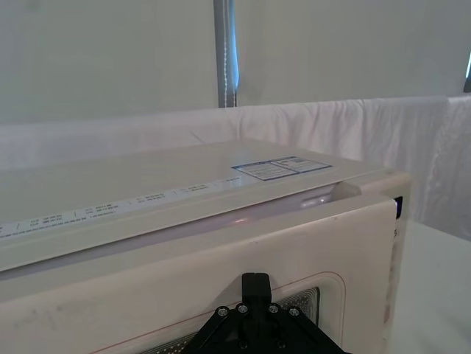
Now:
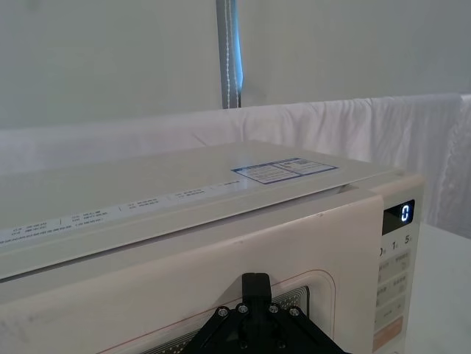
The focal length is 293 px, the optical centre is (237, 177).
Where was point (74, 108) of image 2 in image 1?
[72, 104]
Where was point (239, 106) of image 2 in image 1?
[235, 105]
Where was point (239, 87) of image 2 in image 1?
[235, 86]
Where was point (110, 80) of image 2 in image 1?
[107, 77]
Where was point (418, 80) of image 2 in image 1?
[408, 82]
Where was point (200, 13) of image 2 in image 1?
[197, 13]
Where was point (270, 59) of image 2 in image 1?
[265, 59]
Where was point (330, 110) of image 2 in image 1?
[324, 110]
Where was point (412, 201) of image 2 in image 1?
[400, 198]
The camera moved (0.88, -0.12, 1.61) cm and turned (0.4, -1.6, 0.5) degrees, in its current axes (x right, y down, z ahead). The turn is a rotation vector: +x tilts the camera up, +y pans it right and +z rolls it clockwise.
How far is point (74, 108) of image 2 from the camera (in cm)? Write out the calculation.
Match in image 1: (72, 104)
Lens distortion: small
Corrected for the turn = (72, 104) rotated by (-0.4, 1.6, -0.5) degrees = (82, 109)
Disparity in x = 82 - 74 = 8 px, too small to triangulate
Estimated depth ~ 63.7 cm
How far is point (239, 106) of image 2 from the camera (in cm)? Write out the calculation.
Match in image 1: (235, 105)
Lens distortion: small
Corrected for the turn = (235, 105) rotated by (-0.4, 1.6, -0.5) degrees = (243, 107)
Disparity in x = 243 - 239 = 4 px, too small to triangulate
Estimated depth ~ 79.8 cm
